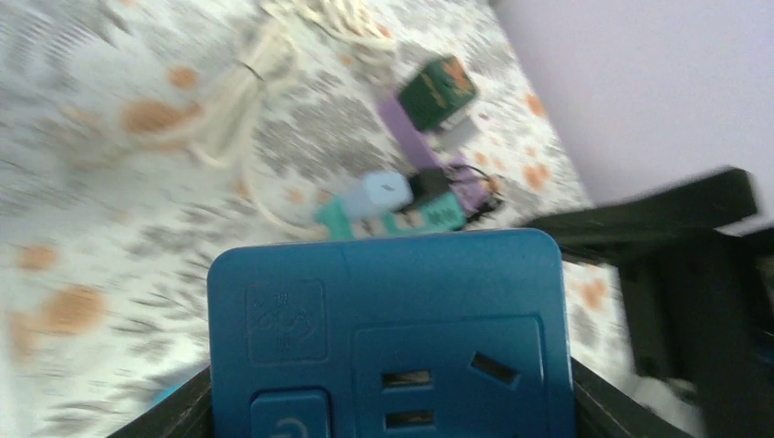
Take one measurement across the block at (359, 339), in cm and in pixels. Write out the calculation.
Actual span ≈ 5.7 cm
Endpoints: (211, 345), (566, 332)
Span in the image = √((566 − 211)² + (345 − 332)²) = 355 px
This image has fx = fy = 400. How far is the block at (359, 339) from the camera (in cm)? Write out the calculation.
Depth = focal length × actual span ÷ span in the image = 400 × 5.7 ÷ 355 = 6.4 cm
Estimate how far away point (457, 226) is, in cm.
42.5
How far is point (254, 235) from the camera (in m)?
0.318
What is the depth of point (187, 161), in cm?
30.8
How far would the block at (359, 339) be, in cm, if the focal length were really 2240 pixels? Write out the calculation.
Depth = focal length × actual span ÷ span in the image = 2240 × 5.7 ÷ 355 = 36.0 cm
